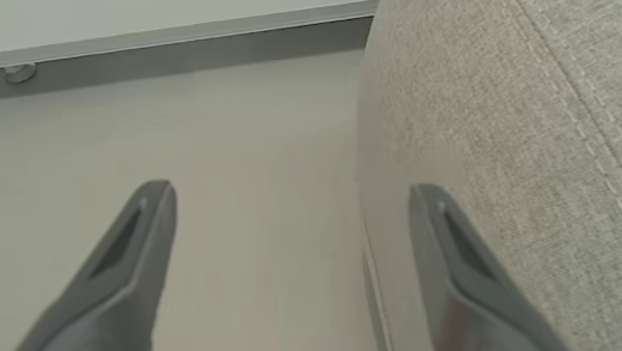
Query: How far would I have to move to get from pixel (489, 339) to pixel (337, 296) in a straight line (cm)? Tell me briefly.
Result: Straight-line distance, pixel (489, 339) to pixel (337, 296): 41.4 centimetres.
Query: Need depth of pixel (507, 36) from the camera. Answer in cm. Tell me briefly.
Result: Relative to the camera, pixel (507, 36) sits at a depth of 20.3 centimetres.
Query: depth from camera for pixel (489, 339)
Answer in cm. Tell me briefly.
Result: Along the camera's viewing axis, pixel (489, 339) is 7.7 centimetres out.
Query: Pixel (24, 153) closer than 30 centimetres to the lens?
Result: no
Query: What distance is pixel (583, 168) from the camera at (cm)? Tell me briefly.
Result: From where the picture was taken, pixel (583, 168) is about 16.6 centimetres away.
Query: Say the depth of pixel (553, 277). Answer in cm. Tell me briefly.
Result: The distance between the lens and pixel (553, 277) is 16.3 centimetres.
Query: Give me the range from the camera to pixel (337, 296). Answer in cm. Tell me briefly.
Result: The distance between the lens and pixel (337, 296) is 48.4 centimetres.
